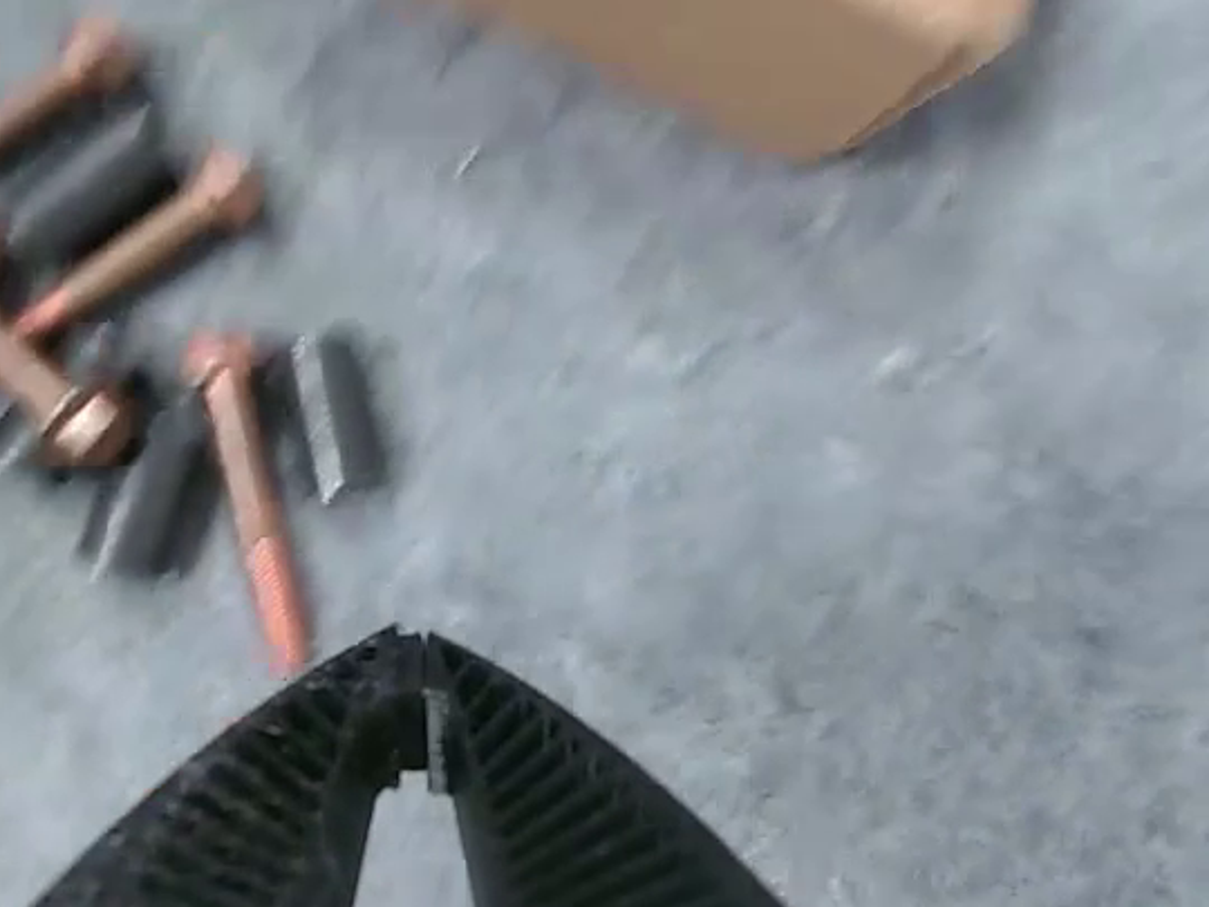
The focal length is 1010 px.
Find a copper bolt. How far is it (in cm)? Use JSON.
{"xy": [220, 359], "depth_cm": 20.0}
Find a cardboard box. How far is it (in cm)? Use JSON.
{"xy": [802, 79], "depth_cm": 18.4}
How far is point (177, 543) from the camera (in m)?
0.213
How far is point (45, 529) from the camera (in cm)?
21.1
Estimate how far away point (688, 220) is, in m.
0.218
